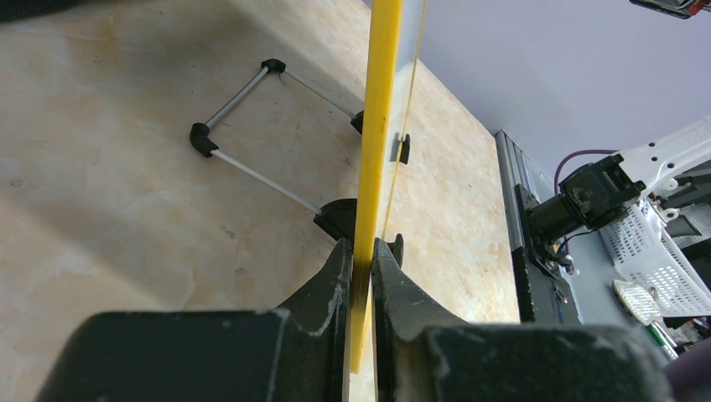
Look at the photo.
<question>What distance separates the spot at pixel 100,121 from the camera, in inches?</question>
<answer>around 7.9 in</answer>
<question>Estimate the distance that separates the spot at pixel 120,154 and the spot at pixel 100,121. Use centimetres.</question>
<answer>around 2.3 cm</answer>
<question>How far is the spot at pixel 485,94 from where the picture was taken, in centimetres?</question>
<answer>around 79.2 cm</answer>
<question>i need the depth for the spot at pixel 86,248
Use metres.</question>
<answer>around 0.164 m</answer>
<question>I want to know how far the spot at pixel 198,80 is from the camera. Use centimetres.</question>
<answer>around 26.9 cm</answer>
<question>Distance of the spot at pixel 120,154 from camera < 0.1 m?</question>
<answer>no</answer>
